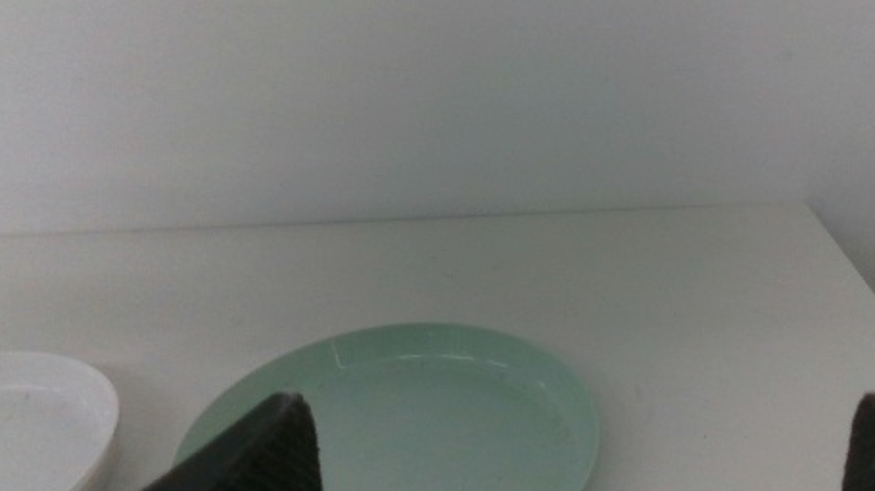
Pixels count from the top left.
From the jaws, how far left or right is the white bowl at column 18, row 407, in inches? Looks like 10.7 inches to the left.
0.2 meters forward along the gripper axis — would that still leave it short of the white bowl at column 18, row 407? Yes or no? yes
